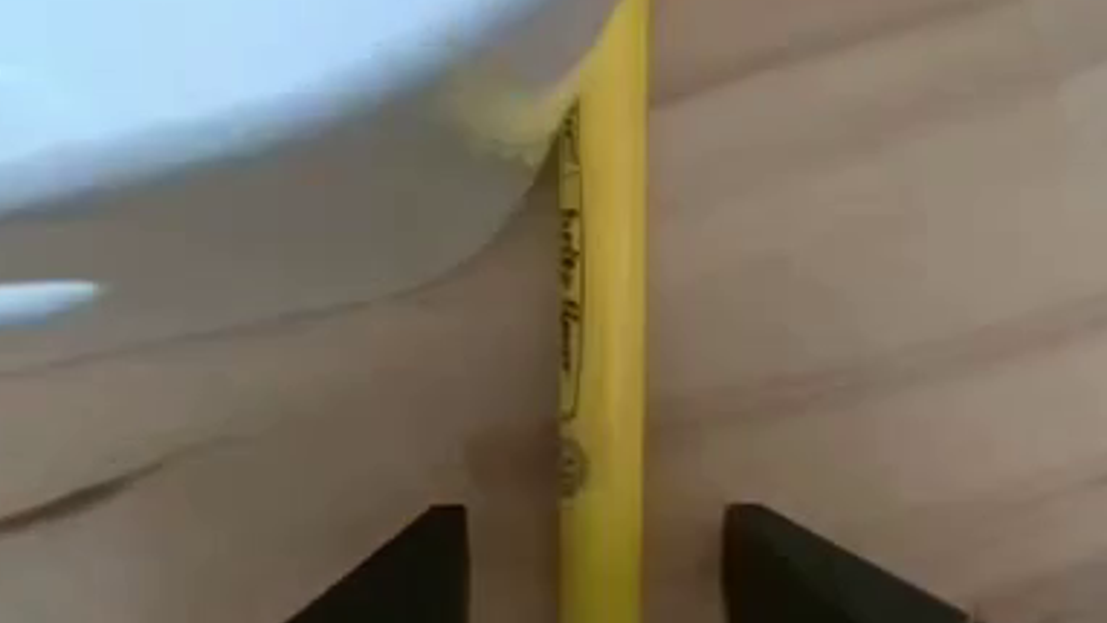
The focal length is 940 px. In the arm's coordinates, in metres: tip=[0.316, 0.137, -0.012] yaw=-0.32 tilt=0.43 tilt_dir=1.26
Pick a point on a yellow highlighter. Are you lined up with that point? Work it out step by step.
Yellow highlighter: pixel (595, 412)
Spot straight below the gripper: (604, 554)
Error right in the picture ≈ -0.001 m
Error up in the picture ≈ 0.016 m
Picture right, in the arm's axes = (cos(yaw), sin(yaw)) = (cos(-0.32), sin(-0.32)) = (0.949, -0.315)
Picture up, in the arm's axes = (-sin(yaw), cos(yaw)) = (0.315, 0.949)
Move = error right × picture right + error up × picture up = -0.001 × (0.949, -0.315) + 0.016 × (0.315, 0.949) = (0.004, 0.015) m
Goal = tip + move = (0.316, 0.137) + (0.004, 0.015) = (0.320, 0.152) m
Distance to move = √(0.004² + 0.015²) = 0.016 m
Lined up (within 0.02 m)? 0.016 < 0.02, so yes
